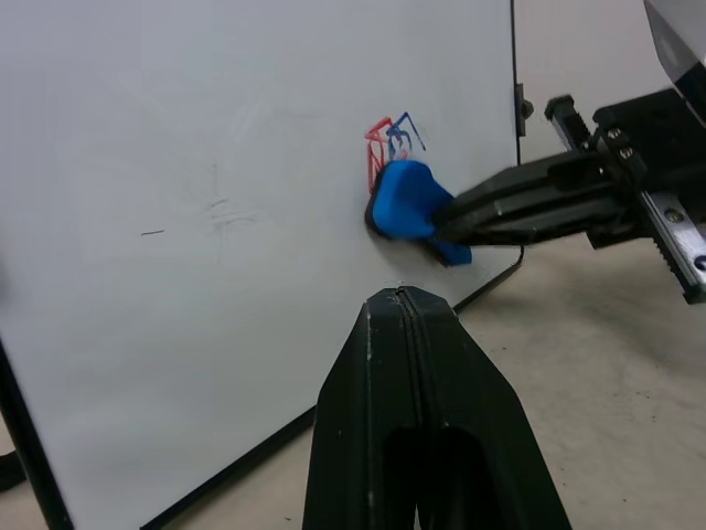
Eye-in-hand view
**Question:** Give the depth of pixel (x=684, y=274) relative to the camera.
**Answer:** ~160 mm

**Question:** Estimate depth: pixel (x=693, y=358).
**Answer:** ~201 mm

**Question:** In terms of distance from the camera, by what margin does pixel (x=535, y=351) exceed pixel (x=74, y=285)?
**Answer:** ~105 mm

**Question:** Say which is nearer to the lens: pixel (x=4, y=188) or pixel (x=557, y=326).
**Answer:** Pixel (x=4, y=188)

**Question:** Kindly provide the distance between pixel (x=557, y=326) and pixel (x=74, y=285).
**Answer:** ~225 mm

